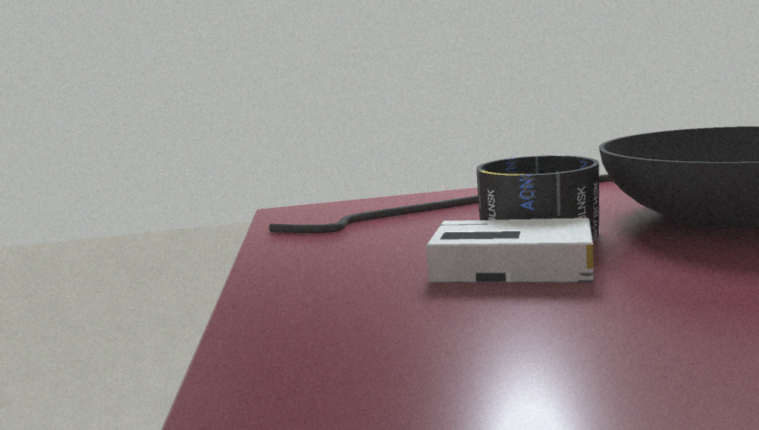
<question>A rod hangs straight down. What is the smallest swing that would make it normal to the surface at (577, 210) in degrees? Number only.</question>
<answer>89</answer>
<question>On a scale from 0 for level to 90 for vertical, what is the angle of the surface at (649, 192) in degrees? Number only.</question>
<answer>54</answer>
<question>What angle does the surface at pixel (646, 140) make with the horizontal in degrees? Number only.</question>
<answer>79</answer>
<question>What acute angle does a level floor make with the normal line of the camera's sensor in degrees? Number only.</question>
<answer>13</answer>
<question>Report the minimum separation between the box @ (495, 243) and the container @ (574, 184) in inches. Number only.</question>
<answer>0.2</answer>
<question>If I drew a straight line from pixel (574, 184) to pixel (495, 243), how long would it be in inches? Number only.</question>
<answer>3.0</answer>
